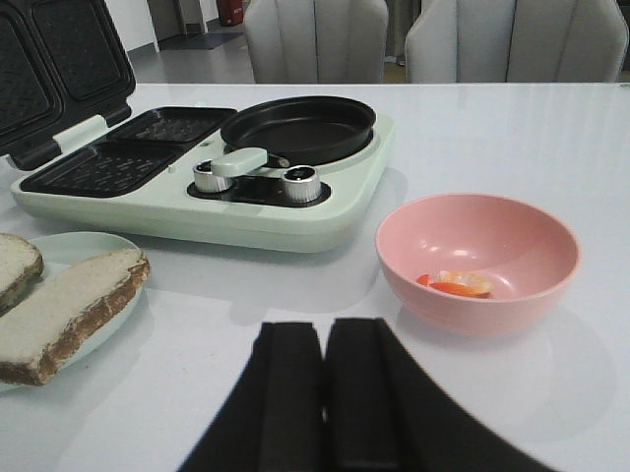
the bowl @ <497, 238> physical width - 12.0 cm
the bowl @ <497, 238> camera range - 38.0 cm
